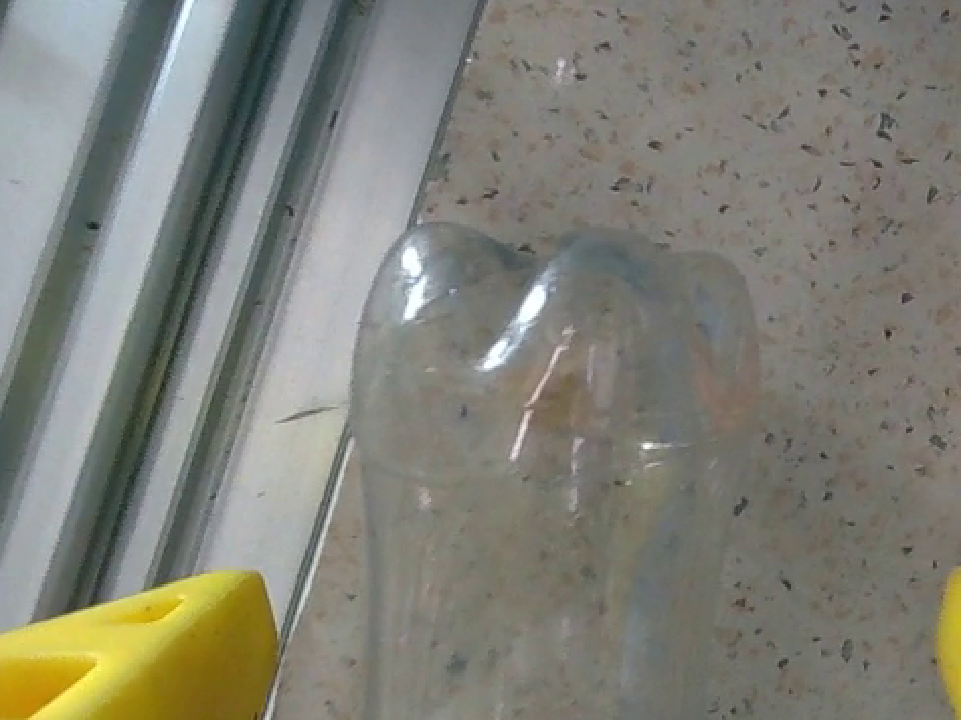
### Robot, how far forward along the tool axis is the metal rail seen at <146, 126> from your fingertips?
8.3 cm

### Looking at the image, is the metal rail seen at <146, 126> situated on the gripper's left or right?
left

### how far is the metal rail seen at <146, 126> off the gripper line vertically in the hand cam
up by 3.8 cm

